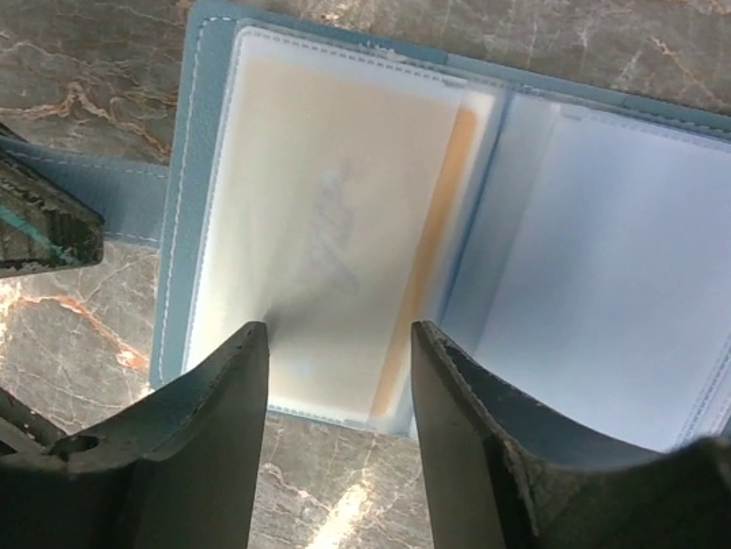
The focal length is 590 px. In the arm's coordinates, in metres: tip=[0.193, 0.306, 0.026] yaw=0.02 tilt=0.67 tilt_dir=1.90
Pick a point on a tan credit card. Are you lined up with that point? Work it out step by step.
Tan credit card: pixel (342, 237)
Going straight down, the gripper lands at: (344, 327)
Error right in the picture ≈ 0.000 m
Error up in the picture ≈ 0.025 m
Picture right, in the arm's axes = (cos(yaw), sin(yaw)) = (cos(0.02), sin(0.02)) = (1.000, 0.020)
Picture up, in the arm's axes = (-sin(yaw), cos(yaw)) = (-0.020, 1.000)
Move = error right × picture right + error up × picture up = 0.000 × (1.000, 0.020) + 0.025 × (-0.020, 1.000) = (-0.001, 0.025) m
Goal = tip + move = (0.193, 0.306) + (-0.001, 0.025) = (0.192, 0.331) m
Distance to move = √((-0.001)² + 0.025²) = 0.025 m
Lined up (within 0.02 m)? 0.025 ≥ 0.02, so no
